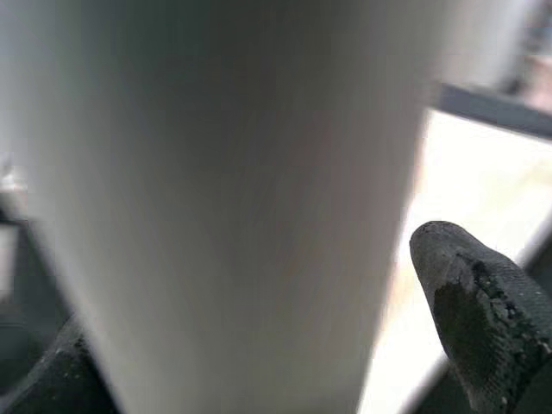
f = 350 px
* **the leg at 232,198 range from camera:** 1.8in.
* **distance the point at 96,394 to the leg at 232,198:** 1.8in.
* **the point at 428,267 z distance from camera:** 3.3in.
